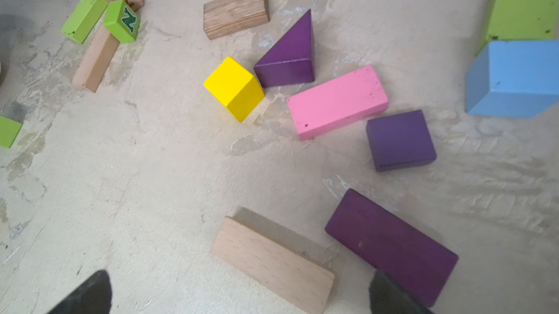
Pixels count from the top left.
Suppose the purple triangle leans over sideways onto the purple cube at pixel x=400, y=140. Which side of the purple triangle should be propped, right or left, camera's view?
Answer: Right
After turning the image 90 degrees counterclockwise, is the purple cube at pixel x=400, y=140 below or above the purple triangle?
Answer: Above
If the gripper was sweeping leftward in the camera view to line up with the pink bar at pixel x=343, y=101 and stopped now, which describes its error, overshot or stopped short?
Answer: Overshot
